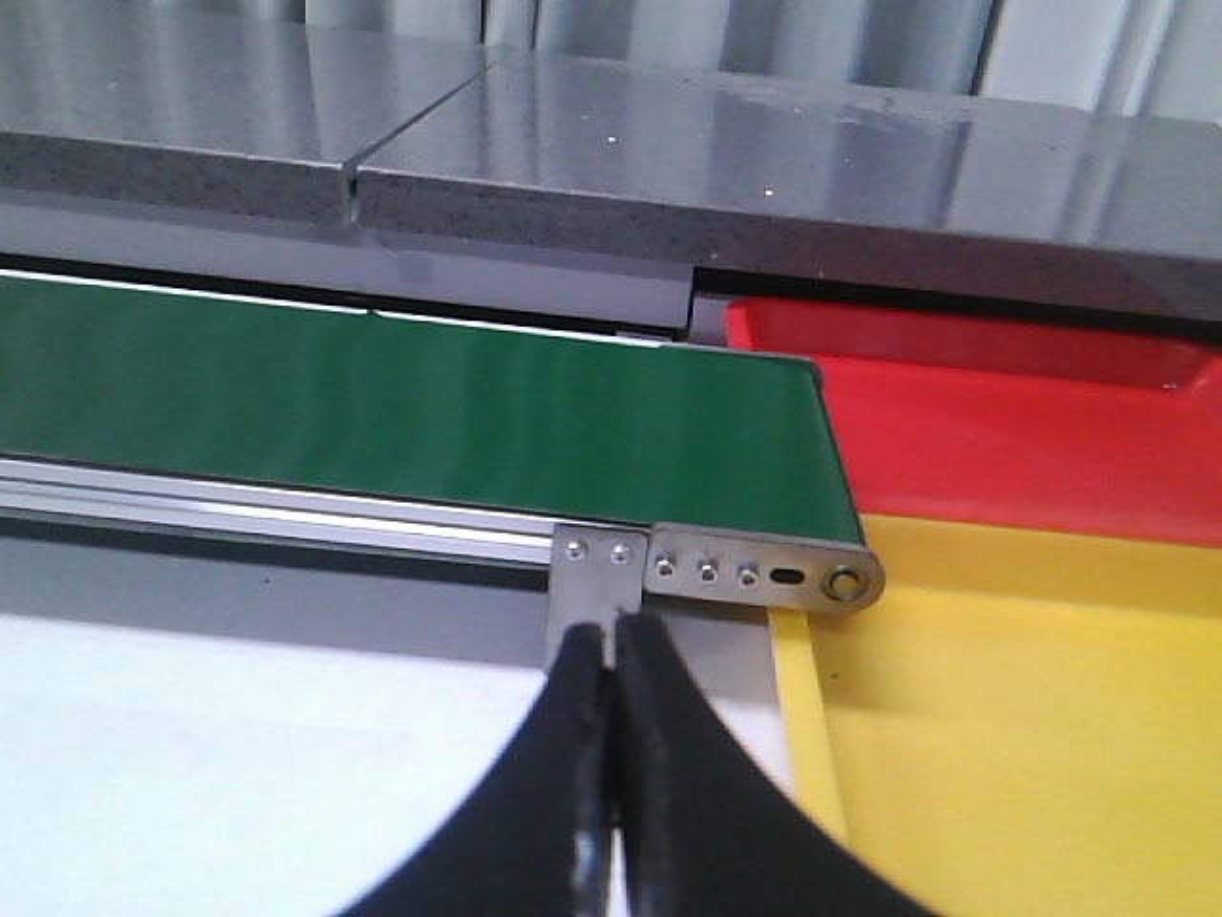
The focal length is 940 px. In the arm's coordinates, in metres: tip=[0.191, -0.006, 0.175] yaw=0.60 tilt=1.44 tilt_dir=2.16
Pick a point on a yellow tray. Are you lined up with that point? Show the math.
Yellow tray: at (1033, 728)
Where the gripper would land if lowered straight down: below the picture
Error right in the picture ≈ 0.164 m
Error up in the picture ≈ 0.169 m
Picture right, in the arm's axes = (cos(yaw), sin(yaw)) = (cos(0.60), sin(0.60)) = (0.825, 0.565)
Picture up, in the arm's axes = (-sin(yaw), cos(yaw)) = (-0.565, 0.825)
Move = error right · picture right + error up · picture up = 0.164 · (0.825, 0.565) + 0.169 · (-0.565, 0.825) = (0.040, 0.232) m
New position = tip + move = (0.191, -0.006) + (0.040, 0.232) = (0.231, 0.226) m
Length of the move = √(0.040² + 0.232²) = 0.235 m
Lined up (within 0.02 m)? 0.235 ≥ 0.02, so no
